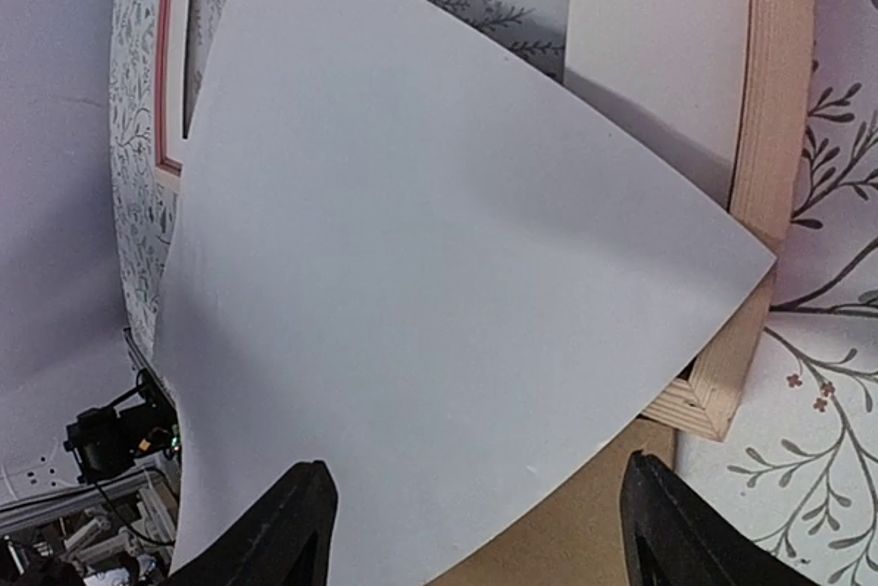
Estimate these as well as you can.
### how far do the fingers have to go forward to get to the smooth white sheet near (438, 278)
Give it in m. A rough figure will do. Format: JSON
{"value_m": 0.08}

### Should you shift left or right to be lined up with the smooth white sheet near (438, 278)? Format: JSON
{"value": "left"}

